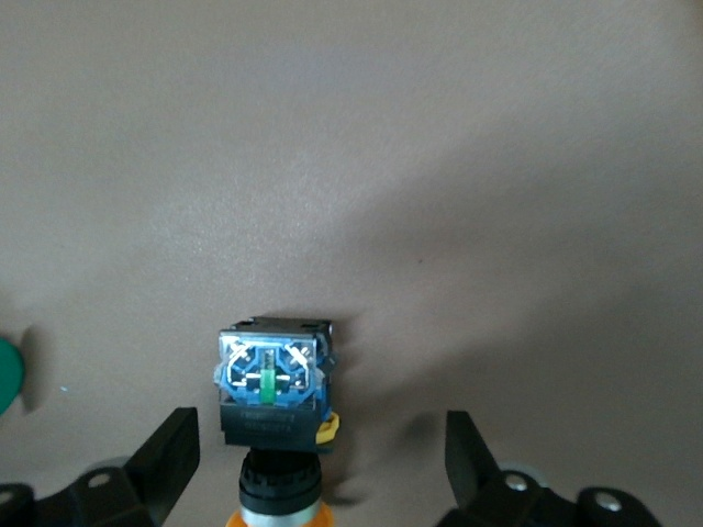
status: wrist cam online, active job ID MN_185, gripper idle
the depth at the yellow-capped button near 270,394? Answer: about 13.7 centimetres
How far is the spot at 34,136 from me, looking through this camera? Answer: about 16.9 centimetres
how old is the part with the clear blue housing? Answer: Can't tell its age from the photo.
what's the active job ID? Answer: The active job ID is MN_185.
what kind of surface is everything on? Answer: A plain, smooth greyish surface
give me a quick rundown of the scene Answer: A switch-like part with a black body, a clear blue section and an orange end sits at the bottom of the view, between two black gripper fingers. Part of a round green object shows at the left edge. The rest is a plain greyish surface with soft shadows on the right.
